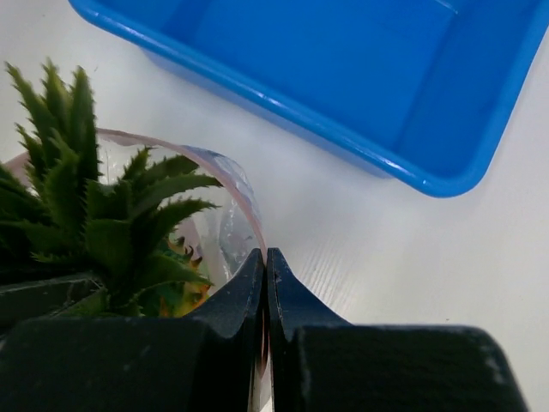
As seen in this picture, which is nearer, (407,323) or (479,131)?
(479,131)

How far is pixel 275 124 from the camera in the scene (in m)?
0.40

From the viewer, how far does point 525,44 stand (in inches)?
11.92

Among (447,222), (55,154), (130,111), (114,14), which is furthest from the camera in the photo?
(447,222)

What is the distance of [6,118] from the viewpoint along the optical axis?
0.37 meters

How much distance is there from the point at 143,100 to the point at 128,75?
36 mm

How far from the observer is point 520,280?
41.7cm

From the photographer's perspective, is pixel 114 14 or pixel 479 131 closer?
pixel 114 14

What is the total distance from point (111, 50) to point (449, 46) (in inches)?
16.09

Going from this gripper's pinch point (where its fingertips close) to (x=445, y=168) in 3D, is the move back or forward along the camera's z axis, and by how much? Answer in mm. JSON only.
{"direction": "forward", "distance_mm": 162}

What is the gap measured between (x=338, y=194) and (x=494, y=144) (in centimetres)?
16.6

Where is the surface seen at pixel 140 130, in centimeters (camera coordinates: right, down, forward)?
(-15.6, -9.1, 38.8)

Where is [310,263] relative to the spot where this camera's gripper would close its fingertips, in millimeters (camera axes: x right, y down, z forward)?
(46, 43, 245)

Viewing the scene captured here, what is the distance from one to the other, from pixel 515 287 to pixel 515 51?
10.97 inches

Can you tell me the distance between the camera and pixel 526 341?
41.2 centimetres

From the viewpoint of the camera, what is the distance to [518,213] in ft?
1.39

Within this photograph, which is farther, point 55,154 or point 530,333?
point 530,333

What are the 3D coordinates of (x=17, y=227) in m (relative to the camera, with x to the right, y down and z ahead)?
(-0.088, 0.006, 0.113)

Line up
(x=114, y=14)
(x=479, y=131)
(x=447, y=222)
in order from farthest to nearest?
(x=447, y=222) > (x=479, y=131) > (x=114, y=14)

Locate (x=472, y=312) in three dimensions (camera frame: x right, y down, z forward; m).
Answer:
(0.243, 0.127, 0.408)

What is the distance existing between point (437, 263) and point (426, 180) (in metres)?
0.17

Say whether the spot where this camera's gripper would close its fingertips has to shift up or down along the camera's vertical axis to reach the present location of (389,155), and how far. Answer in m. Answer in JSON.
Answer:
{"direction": "up", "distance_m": 0.065}

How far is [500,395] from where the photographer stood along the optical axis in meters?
0.03

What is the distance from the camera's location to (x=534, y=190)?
0.43 meters

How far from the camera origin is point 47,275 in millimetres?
111

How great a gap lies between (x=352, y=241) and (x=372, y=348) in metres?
0.38

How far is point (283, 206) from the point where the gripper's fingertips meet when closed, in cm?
24.9
